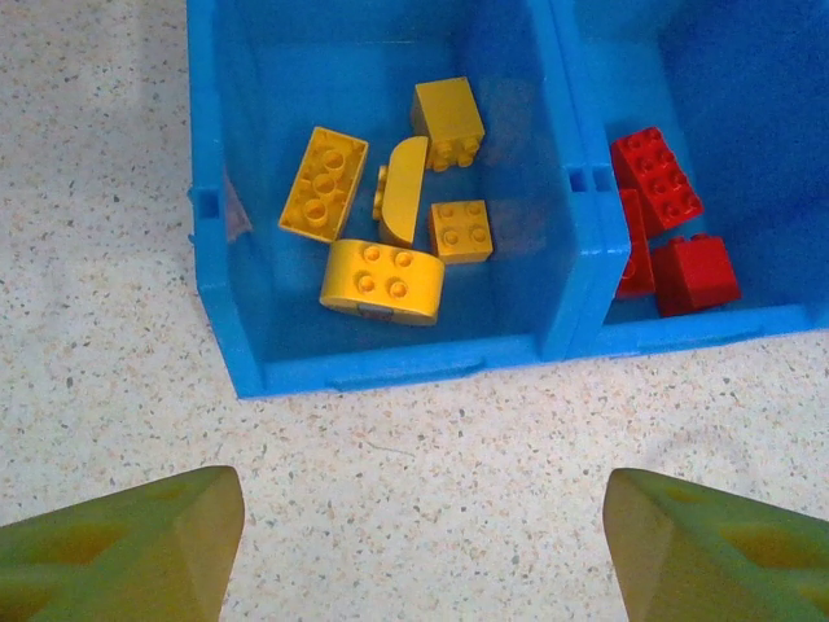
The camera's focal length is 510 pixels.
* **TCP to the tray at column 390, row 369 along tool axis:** 127 millimetres
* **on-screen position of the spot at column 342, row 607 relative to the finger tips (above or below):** below
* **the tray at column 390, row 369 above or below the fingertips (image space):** above
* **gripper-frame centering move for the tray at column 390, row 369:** 15 millimetres left, then 57 millimetres down
